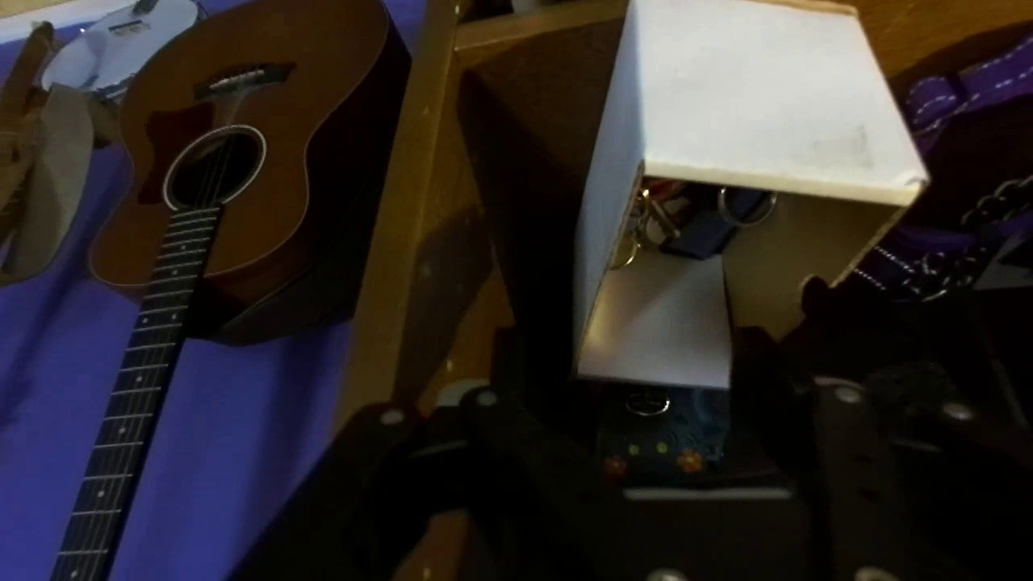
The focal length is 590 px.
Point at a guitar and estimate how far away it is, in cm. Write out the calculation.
Location: (263, 102)
Edge pixels: (90, 261), (321, 314)
Size in pixels = √((321 − 90)² + (314 − 261)²) = 237 px
Real size ≈ 25.7 cm
Distance from the camera = focal length × real size / size in pixels = 590 × 25.7 / 237 = 64.0 cm
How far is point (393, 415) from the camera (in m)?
0.11
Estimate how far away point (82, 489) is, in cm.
49.4
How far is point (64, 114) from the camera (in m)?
0.98
